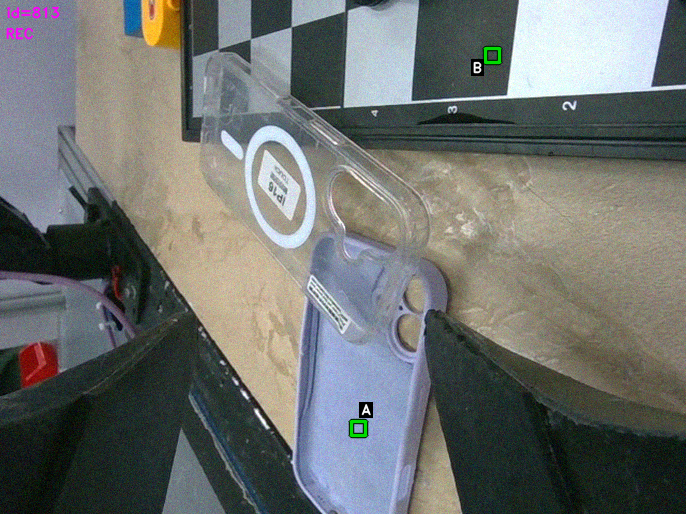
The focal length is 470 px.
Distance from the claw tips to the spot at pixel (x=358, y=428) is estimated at 3.9 inches.
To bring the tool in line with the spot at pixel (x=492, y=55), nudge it right.
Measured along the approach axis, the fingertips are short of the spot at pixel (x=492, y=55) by 2.1 inches.
